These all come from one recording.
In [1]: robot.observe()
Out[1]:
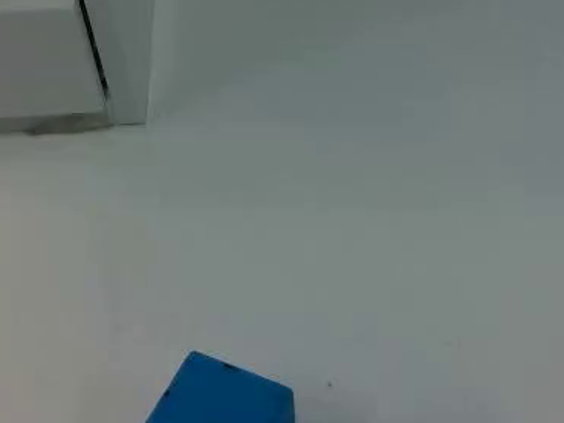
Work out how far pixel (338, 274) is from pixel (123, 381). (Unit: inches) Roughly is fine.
5
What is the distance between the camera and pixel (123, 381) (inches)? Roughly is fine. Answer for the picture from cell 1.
18
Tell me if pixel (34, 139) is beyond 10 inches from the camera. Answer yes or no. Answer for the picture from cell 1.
yes
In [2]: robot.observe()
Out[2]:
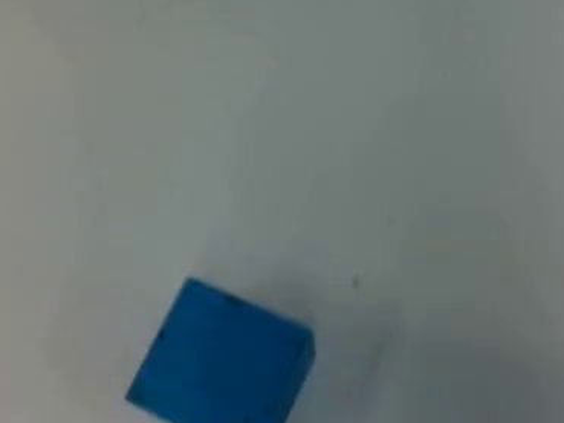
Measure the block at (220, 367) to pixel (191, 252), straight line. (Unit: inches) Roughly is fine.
3
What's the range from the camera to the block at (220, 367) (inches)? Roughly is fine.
13
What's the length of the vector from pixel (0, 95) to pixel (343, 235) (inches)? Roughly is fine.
7
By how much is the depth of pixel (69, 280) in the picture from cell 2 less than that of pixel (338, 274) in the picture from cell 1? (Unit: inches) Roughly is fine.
4
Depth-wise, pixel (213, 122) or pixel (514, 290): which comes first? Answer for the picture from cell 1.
pixel (514, 290)
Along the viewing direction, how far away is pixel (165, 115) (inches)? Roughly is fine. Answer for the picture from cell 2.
16
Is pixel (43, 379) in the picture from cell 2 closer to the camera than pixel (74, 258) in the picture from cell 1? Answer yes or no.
yes
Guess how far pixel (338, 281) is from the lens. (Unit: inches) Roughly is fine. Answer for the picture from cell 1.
19
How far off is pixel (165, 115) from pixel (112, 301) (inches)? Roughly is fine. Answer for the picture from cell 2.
3
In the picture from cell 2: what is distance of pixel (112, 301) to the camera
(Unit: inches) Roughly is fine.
15
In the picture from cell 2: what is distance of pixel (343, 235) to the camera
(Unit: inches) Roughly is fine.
15
